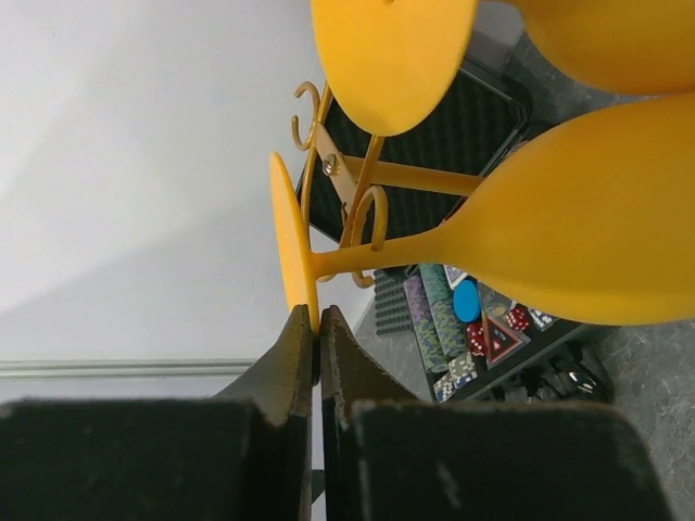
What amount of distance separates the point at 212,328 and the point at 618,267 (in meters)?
0.911

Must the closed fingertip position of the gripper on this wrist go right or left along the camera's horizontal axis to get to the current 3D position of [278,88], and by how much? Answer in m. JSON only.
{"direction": "left", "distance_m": 0.082}

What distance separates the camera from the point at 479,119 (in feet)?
1.748

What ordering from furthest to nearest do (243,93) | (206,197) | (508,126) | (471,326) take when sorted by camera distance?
(206,197)
(243,93)
(471,326)
(508,126)

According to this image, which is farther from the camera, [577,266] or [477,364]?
[477,364]

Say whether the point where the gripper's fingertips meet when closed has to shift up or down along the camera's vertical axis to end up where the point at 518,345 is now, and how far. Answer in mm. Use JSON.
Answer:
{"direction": "down", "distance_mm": 71}

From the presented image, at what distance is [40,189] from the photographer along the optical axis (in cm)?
64.5

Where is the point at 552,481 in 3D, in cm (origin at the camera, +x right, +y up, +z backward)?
(1.3, -1.5, -3.1)

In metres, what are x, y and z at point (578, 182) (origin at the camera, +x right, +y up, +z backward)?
(0.069, 0.023, -0.145)

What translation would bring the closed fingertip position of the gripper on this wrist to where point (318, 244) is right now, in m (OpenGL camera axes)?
(-0.043, 0.045, -0.695)

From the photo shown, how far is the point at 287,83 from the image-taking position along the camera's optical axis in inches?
24.08

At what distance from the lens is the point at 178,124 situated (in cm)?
62.1

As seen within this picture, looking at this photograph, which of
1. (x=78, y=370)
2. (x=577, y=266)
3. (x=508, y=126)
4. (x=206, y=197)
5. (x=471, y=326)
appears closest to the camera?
(x=577, y=266)

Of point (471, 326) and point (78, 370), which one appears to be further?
point (78, 370)

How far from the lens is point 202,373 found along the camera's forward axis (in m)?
1.043

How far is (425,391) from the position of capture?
75.1cm

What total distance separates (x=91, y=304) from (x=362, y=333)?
53.2 centimetres

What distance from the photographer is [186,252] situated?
0.797m

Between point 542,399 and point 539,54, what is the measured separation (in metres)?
0.392

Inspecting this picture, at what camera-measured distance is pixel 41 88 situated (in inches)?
21.57

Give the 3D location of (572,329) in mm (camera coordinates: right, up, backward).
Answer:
(199, -61, -425)

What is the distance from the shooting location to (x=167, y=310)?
35.35 inches

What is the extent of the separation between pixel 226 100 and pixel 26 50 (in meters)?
0.230

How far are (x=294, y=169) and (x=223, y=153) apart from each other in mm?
111

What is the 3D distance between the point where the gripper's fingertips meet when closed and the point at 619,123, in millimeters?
112

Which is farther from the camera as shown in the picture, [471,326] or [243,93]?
[243,93]

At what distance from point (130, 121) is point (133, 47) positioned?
3.93 inches
